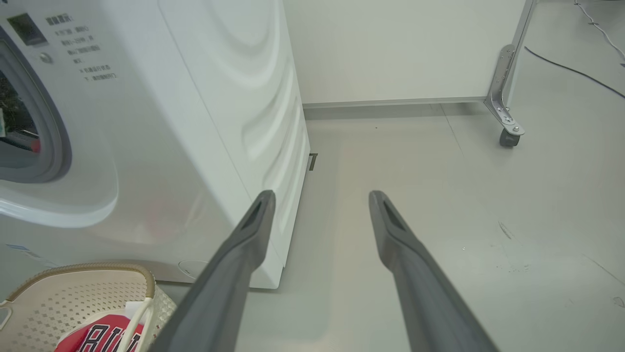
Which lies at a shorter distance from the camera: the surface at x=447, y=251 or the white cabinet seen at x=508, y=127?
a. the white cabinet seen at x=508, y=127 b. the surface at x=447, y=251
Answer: b
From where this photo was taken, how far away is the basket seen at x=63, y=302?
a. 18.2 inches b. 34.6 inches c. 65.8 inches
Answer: a
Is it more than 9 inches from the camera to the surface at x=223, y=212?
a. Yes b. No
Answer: a
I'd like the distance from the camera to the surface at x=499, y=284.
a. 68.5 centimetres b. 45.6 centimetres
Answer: b
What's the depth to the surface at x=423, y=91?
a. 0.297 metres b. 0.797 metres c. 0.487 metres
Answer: b
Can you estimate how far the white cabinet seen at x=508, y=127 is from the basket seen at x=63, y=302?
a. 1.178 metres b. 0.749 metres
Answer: a
